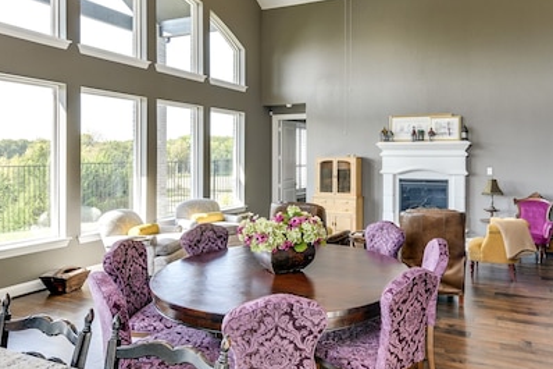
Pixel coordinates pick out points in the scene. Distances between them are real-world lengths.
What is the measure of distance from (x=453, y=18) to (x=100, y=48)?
5.38 metres

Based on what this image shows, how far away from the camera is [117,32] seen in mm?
6072

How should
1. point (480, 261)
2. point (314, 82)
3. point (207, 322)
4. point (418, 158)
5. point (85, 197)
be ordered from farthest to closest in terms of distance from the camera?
point (314, 82) > point (418, 158) > point (85, 197) > point (480, 261) > point (207, 322)

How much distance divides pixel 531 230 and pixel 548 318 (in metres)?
2.50

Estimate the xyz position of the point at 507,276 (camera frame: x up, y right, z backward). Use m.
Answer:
(-1.13, 2.85, -4.97)

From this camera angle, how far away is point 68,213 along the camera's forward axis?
18.2 ft

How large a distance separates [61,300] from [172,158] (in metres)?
2.72

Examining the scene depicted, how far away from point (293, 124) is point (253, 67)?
5.05 feet

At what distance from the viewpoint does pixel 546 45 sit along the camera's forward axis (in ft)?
19.6

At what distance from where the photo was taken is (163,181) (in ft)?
22.4

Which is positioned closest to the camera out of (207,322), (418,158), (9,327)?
(9,327)

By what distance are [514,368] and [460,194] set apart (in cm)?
414

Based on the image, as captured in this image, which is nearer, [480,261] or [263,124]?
[480,261]

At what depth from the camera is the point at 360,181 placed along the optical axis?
7.63m

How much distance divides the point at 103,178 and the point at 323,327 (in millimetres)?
4827

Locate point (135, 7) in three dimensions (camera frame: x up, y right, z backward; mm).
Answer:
(2530, -1972, -6299)

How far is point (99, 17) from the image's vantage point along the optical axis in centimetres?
584

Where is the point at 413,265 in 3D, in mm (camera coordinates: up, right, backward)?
(-804, 1378, -4166)

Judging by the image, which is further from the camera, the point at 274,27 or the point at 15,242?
the point at 274,27

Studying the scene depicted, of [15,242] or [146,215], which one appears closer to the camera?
[15,242]

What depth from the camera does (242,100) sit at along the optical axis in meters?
8.30

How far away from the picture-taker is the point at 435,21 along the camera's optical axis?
22.5ft

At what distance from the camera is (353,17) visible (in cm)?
764
